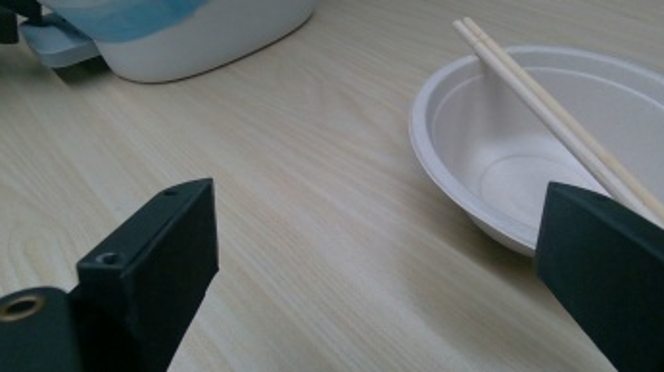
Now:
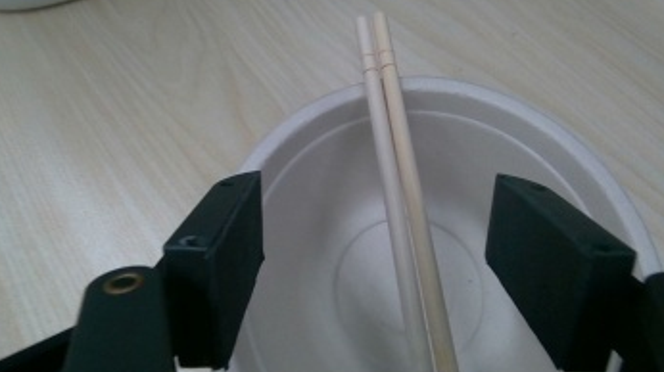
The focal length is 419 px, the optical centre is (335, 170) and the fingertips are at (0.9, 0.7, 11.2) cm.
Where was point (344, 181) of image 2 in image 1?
[469, 128]
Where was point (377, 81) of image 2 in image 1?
[486, 45]
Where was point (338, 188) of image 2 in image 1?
[466, 133]
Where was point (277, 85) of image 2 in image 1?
[383, 98]
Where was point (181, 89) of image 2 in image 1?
[312, 108]
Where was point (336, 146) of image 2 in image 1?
[463, 97]
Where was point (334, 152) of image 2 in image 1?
[462, 101]
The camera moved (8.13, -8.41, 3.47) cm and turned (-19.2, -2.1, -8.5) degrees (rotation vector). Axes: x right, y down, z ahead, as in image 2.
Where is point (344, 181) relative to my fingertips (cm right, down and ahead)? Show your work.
In image 1: (469, 128)
Lens distortion: small
Without the rotation = (469, 128) rotated by (19.2, 2.1, 8.5) degrees = (515, -1)
Shift in y = -1 - 181 = -182 px
Pixels from centre = -1 - 170 = -171 px
Depth = (focal length · move down - pixels from centre · move ahead) / shift = (419 · (-8.41) - (-171) · 3.47) / (-182) = (-3523.79 - (-593.37)) / (-182) = -2930.42 / (-182) = 16.1 cm
Right of the camera = (x - centre x) · depth / focal length = (344 - 335) · 16.1 / 419 = 0.3 cm
Down from the camera = (y - centre y) · depth / focal length = (181 - 170) · 16.1 / 419 = 0.4 cm
From the fingertips = (right, down, depth) - fingertips = (0.3, 0.4, 16.1) - (0.9, 0.7, 11.2) = (-0.6, -0.3, 4.9) cm
If I closed now, would that point be between the fingertips? no
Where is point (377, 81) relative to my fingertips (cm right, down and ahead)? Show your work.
In image 1: (486, 45)
Lens distortion: small
Without the rotation = (486, 45) rotated by (19.2, 2.1, 8.5) degrees = (563, -103)
Shift in x = 563 - 377 = 186 px
Pixels from centre = 563 - 335 = 228 px
Depth = (focal length · move right - pixels from centre · move ahead) / shift = (419 · 8.13 - 228 · 3.47) / 186 = (3406.47 - 791.16) / 186 = 2615.31 / 186 = 14.1 cm
Right of the camera = (x - centre x) · depth / focal length = (377 - 335) · 14.1 / 419 = 1.4 cm
Down from the camera = (y - centre y) · depth / focal length = (81 - 170) · 14.1 / 419 = -3.0 cm
From the fingertips = (right, down, depth) - fingertips = (1.4, -3.0, 14.1) - (0.9, 0.7, 11.2) = (0.5, -3.7, 2.9) cm
If I closed now, would that point be between the fingertips? no
